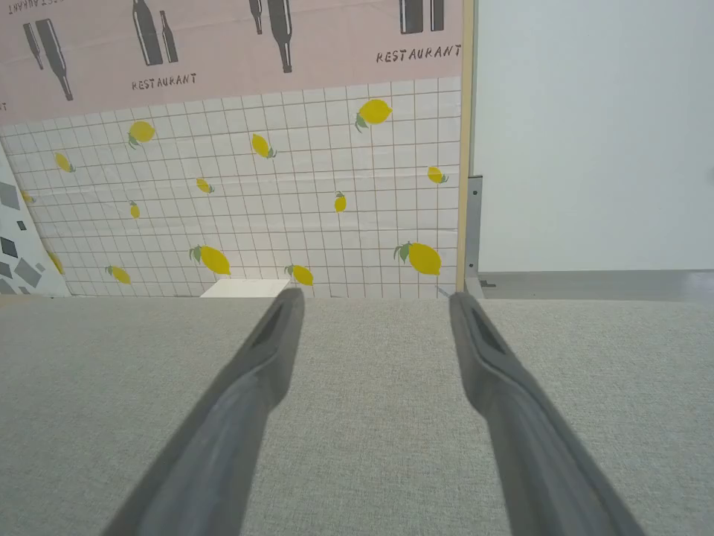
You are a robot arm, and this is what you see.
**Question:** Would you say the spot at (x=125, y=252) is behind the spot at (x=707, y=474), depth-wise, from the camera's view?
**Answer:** Yep

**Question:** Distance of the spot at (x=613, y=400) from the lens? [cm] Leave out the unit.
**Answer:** 26.2

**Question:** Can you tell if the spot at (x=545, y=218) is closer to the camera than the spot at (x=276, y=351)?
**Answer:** Nope

